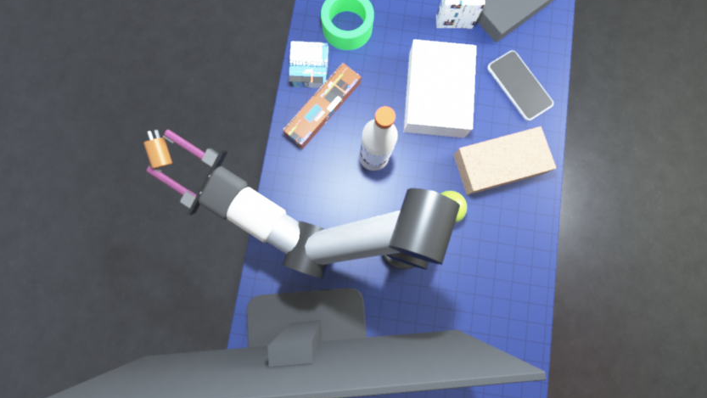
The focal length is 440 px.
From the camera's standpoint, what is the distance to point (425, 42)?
34.37 inches

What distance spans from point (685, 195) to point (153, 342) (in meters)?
2.218

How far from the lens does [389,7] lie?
0.946 meters

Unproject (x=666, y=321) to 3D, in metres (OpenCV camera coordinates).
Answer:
(1.232, 0.481, 1.751)

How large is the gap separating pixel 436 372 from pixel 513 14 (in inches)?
29.94

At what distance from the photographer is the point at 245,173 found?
180.0 cm

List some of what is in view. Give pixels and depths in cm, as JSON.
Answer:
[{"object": "box", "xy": [440, 89], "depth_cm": 85.7}, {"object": "monitor", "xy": [297, 363], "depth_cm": 55.4}, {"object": "phone", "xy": [520, 85], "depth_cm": 91.6}]

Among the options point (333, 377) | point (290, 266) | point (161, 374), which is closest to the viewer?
point (333, 377)

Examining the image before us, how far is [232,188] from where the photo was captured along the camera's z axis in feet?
2.392

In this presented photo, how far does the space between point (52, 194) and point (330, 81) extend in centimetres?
148.0

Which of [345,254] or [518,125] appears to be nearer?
[345,254]

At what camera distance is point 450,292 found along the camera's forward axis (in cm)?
85.0

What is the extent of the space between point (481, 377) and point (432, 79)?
23.36 inches

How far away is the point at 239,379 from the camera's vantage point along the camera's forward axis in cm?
49.9

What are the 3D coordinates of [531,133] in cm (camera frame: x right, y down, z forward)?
(34.6, -12.7, 85.8)

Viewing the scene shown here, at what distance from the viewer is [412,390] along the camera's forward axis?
0.425 m

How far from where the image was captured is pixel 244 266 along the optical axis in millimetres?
846

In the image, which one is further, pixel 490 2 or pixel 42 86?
pixel 42 86
